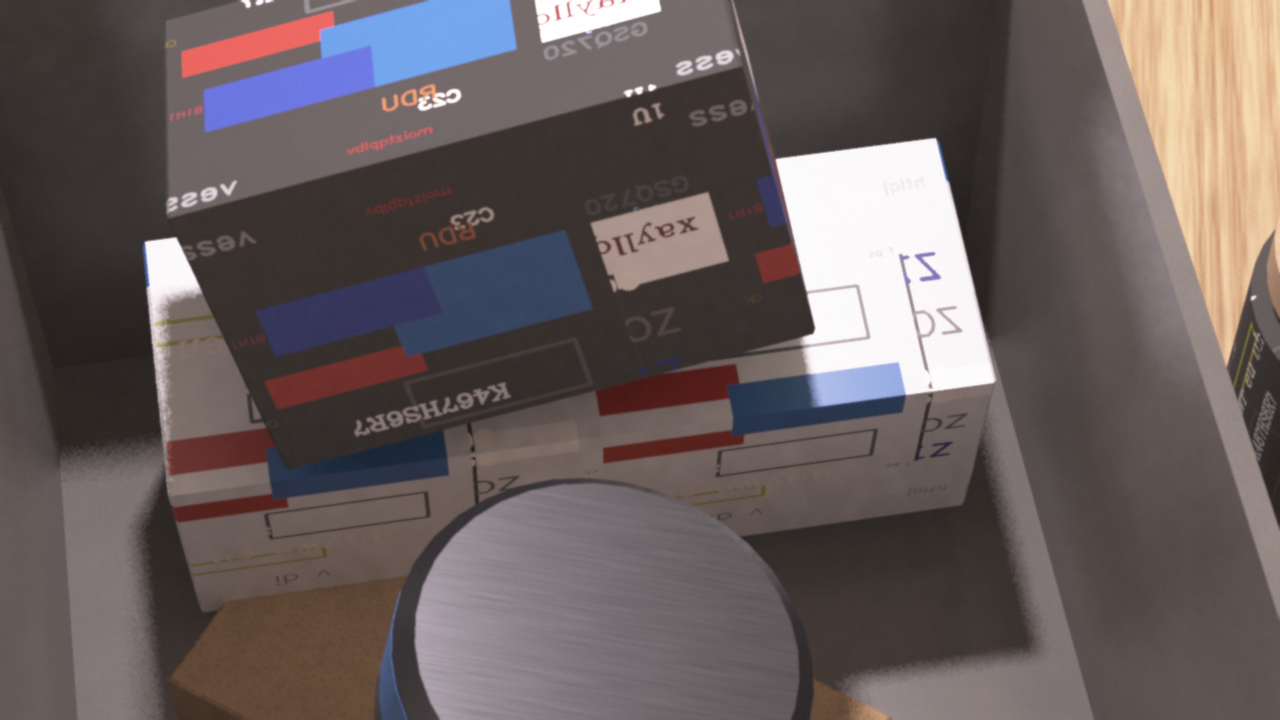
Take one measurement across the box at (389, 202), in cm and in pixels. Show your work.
Real span ≈ 12.3 cm
Edge pixels: (185, 255), (761, 107)
Apparent span = √((761 - 185)² + (255 - 107)²) = 595 px
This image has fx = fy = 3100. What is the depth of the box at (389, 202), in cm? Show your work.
Distance from the camera = focal length × real span / apparent span = 3100 × 12.3 / 595 = 64.1 cm
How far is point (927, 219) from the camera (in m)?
0.744
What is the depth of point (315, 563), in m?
0.753
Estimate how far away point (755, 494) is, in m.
0.759
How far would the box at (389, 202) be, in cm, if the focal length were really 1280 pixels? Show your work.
Distance from the camera = focal length × real span / apparent span = 1280 × 12.3 / 595 = 26.5 cm
